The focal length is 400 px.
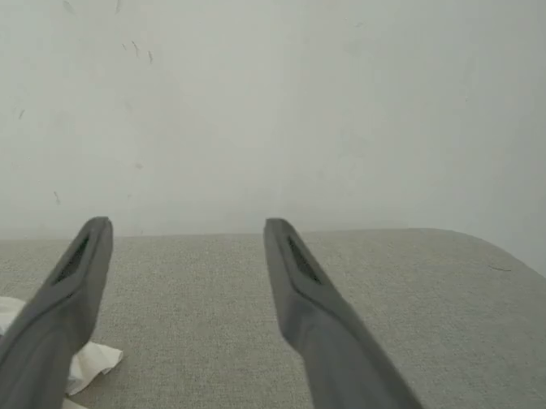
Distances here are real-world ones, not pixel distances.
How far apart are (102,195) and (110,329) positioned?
0.312 m

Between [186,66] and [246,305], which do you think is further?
[186,66]

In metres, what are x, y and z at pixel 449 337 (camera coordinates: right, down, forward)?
(0.133, 0.102, 0.347)

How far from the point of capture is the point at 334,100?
0.570 meters

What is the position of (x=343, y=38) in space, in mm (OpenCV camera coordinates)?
(89, -214, 533)

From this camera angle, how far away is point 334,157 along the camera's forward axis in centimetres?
61.3

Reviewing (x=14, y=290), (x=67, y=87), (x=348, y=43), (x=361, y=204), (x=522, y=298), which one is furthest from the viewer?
(x=361, y=204)

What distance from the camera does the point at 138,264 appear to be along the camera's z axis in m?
0.395

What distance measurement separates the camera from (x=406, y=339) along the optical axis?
1.106 ft

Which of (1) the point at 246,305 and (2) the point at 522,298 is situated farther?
(2) the point at 522,298

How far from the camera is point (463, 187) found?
68.1 cm

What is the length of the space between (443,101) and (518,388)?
0.405m

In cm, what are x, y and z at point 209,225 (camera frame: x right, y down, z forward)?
(-9.9, 3.3, 62.2)

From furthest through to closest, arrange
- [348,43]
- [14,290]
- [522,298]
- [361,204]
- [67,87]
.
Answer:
[361,204], [348,43], [67,87], [522,298], [14,290]

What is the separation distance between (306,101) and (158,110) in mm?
204

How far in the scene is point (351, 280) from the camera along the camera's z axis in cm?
40.8

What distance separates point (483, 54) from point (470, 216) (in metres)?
0.252

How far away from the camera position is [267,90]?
54.4 cm

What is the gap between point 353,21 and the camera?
525 mm

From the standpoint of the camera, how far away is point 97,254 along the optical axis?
3.51 inches

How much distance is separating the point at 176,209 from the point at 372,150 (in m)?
0.300

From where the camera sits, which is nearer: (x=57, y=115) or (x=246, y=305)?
(x=246, y=305)

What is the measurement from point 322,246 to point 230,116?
0.215m
